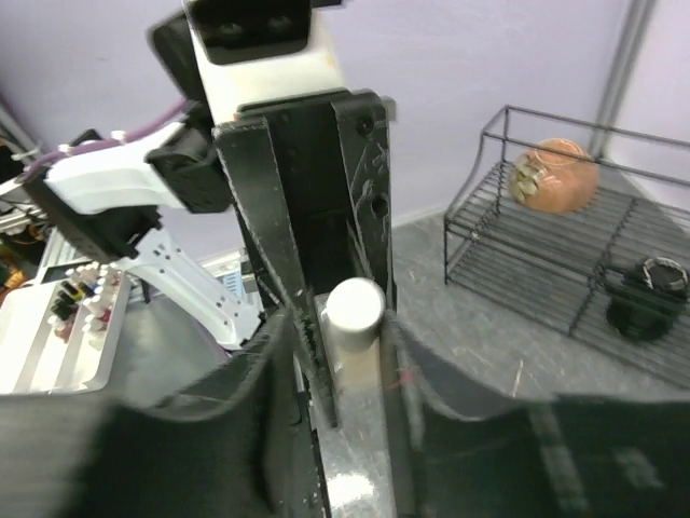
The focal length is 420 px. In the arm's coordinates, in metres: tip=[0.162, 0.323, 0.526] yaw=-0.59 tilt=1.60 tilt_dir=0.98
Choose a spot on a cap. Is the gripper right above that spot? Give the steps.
Cap: at (355, 308)
Going straight down, the gripper lands at: (337, 318)
Error right in the image ≈ 0.009 m
Error up in the image ≈ -0.006 m, after correcting for the viewing angle (in raw pixels, the point is above the landing spot)
Image right, in the arm's axes = (cos(yaw), sin(yaw)) = (cos(-0.59), sin(-0.59)) = (0.831, -0.556)
Image up, in the arm's axes = (-sin(yaw), cos(yaw)) = (0.556, 0.831)
Move = error right × image right + error up × image up = 0.009 × (0.831, -0.556) + (-0.006) × (0.556, 0.831) = (0.004, -0.010) m
Target = tip + move = (0.162, 0.323) + (0.004, -0.010) = (0.166, 0.313) m
Distance to move = √(0.004² + (-0.010)²) = 0.011 m
Lined up (within 0.02 m)? 0.011 < 0.02, so yes
